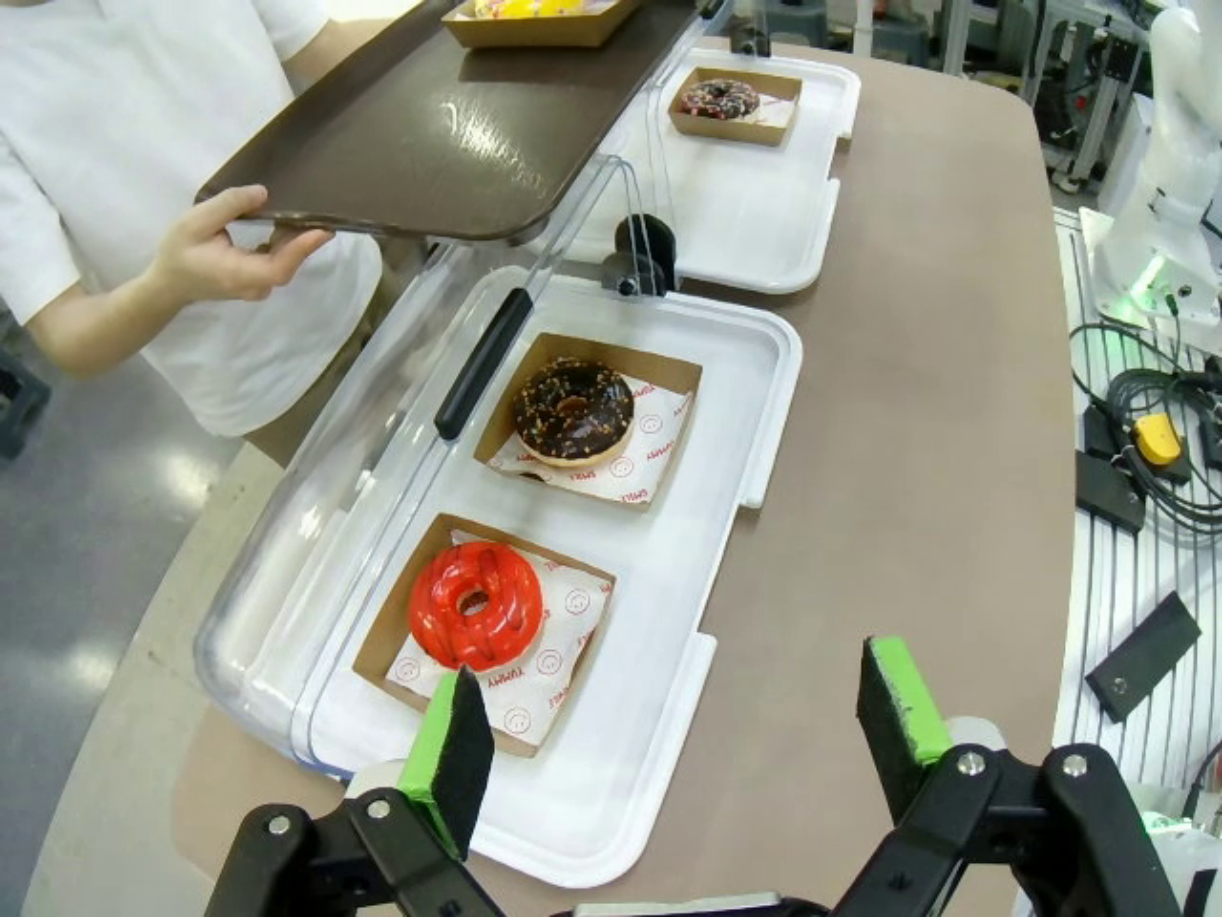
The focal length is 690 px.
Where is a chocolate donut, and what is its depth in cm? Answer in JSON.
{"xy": [575, 405], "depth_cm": 52.6}
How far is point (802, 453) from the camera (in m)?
0.519
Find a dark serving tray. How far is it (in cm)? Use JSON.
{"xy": [422, 138], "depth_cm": 41.6}
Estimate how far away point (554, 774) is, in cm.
40.9
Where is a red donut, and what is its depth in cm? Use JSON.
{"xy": [485, 639], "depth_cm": 43.0}
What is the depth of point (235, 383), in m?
0.662
